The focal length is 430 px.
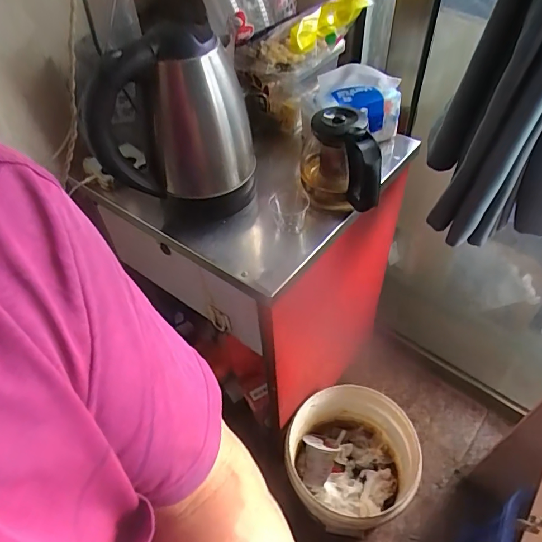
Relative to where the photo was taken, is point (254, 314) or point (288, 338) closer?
point (254, 314)

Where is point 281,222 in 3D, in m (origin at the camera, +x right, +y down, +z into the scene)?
(0.016, -0.070, 0.626)

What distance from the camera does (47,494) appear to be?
20.8cm

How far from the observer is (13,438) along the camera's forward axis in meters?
0.191

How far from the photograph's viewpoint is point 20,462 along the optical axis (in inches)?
7.66

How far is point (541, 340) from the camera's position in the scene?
1170 mm

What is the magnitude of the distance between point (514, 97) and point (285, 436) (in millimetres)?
756

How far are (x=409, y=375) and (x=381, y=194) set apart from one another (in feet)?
2.274

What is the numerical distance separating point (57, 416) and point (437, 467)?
107.8cm

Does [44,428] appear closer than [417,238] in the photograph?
Yes

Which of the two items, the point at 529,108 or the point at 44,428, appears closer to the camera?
the point at 44,428

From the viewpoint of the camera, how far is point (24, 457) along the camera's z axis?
0.642 feet

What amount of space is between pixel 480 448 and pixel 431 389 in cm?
18.1

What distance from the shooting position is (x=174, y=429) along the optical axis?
277mm

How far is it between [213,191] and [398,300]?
3.225 ft

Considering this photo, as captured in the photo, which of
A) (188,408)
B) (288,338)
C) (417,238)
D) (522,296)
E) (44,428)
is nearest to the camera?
(44,428)

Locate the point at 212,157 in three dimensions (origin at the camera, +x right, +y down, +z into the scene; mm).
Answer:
(-83, -160, 608)

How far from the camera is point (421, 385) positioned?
1.200 m

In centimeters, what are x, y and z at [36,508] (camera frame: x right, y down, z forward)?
(-11.1, 11.3, 20.4)

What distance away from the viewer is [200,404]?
0.310 m

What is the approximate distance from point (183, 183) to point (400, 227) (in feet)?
2.720

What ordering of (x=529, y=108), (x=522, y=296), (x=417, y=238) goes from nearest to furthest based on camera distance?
1. (x=529, y=108)
2. (x=522, y=296)
3. (x=417, y=238)

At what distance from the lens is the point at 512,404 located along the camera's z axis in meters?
1.111
